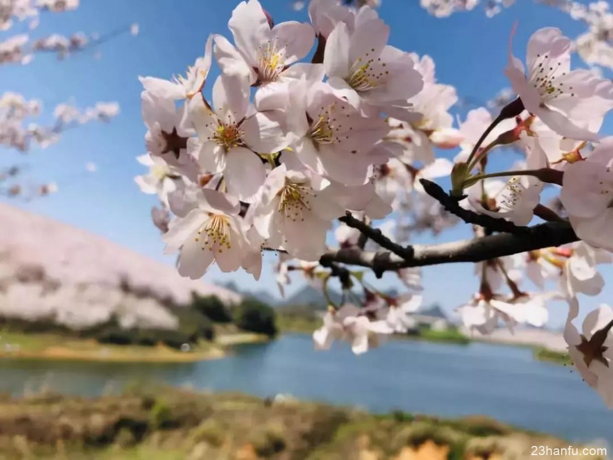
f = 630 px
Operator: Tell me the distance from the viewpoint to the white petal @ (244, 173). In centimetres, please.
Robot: It's 18cm away.
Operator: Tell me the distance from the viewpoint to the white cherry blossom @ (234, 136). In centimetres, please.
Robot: It's 18cm away.
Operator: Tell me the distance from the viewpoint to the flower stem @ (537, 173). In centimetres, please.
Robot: It's 17cm away.
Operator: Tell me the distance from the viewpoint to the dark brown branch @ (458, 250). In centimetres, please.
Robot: It's 21cm away.
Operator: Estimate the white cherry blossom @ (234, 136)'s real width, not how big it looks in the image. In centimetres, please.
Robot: Close to 4cm.
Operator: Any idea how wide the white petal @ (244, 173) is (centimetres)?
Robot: It measures about 1cm.
